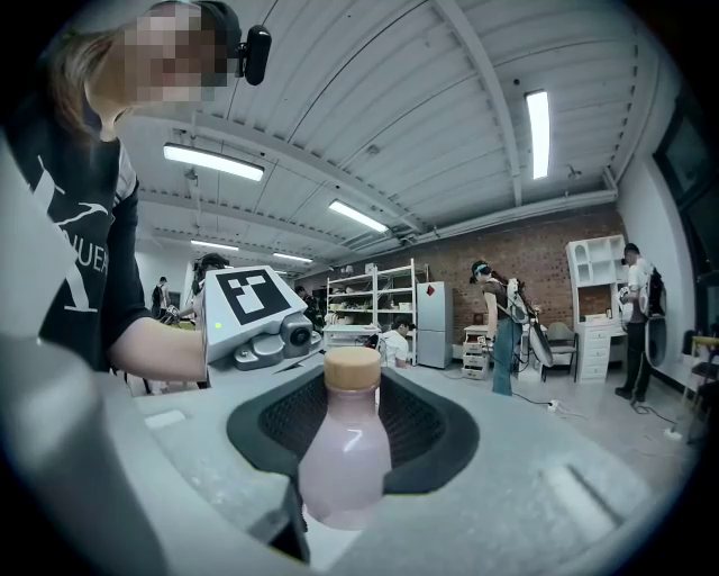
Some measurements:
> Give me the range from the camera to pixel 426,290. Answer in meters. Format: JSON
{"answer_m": 2.863}
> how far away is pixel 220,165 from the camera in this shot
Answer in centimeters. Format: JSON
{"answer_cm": 128.4}
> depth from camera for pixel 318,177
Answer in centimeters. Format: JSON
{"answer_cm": 212.8}
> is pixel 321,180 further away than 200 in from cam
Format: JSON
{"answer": false}
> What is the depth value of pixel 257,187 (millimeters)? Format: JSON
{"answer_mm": 2218}
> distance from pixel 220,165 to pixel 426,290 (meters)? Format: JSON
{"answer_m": 3.381}
